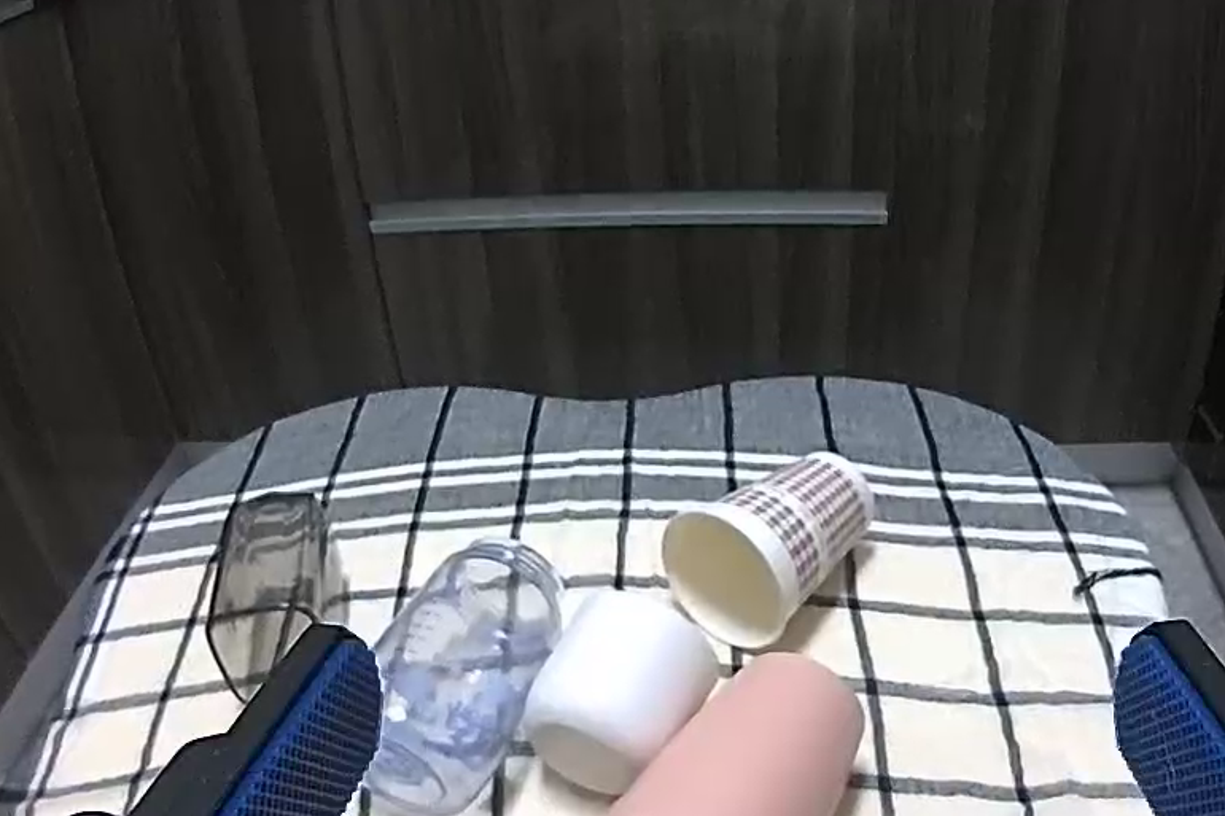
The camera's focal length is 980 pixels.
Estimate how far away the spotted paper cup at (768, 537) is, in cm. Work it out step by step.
Real size ≈ 6.1 cm
Endpoints: (727, 496), (819, 588)
Apparent size = sqrt((819 - 727)^2 + (588 - 496)^2) = 130 px
Depth = focal length * real size / apparent size = 980 * 6.1 / 130 = 46.0 cm
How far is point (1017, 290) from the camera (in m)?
1.104
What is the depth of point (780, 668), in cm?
37.5
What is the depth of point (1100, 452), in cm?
122.2
